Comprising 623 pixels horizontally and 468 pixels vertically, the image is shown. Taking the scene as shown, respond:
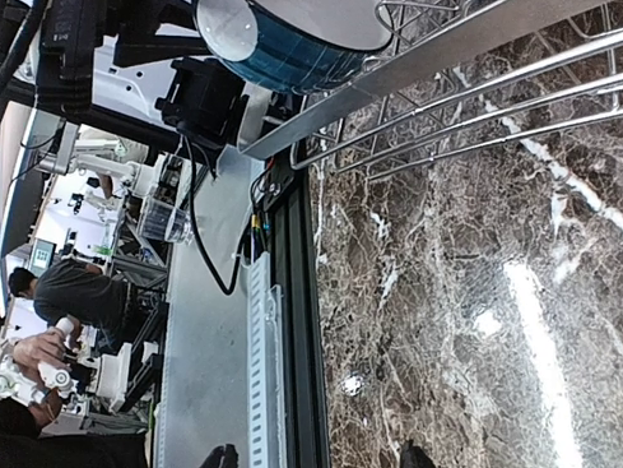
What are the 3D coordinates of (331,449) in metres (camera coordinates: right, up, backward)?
(0.014, -0.147, -0.275)

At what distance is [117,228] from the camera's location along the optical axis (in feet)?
11.60

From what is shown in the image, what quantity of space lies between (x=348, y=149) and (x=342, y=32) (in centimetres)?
18.0

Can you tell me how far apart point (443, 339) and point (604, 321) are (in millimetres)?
92

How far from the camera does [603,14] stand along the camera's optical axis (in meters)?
0.17

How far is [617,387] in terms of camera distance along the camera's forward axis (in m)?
0.13

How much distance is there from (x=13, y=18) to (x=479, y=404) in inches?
21.30

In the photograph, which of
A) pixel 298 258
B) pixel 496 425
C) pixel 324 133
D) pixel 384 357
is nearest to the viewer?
pixel 496 425

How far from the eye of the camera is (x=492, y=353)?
193mm

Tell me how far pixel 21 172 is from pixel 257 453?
2.511 feet

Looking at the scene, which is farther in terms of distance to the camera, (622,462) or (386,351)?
(386,351)

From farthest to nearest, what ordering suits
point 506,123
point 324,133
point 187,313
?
point 187,313 > point 324,133 > point 506,123

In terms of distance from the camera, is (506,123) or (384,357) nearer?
(506,123)

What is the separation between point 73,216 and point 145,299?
3.860ft

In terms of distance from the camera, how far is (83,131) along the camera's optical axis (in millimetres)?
1149

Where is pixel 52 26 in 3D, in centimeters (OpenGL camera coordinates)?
(-10.1, 8.2, -13.8)

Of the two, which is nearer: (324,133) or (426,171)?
(426,171)

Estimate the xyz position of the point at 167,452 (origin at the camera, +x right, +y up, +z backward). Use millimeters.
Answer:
(-223, -334, -591)

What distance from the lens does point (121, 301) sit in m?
2.54

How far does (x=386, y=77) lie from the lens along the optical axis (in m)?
0.14

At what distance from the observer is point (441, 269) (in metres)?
0.24

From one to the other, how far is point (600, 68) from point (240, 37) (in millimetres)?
178

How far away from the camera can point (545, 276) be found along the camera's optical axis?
180 mm
